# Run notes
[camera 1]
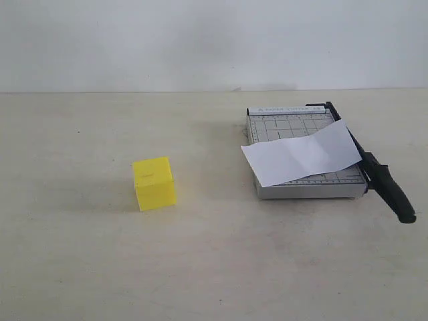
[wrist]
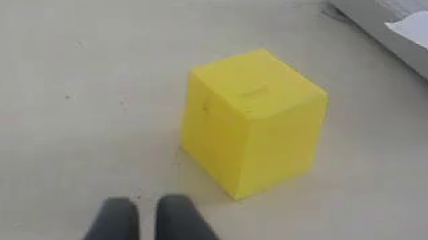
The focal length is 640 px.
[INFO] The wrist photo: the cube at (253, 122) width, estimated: 8.6 centimetres
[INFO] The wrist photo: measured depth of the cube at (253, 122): 35.6 centimetres
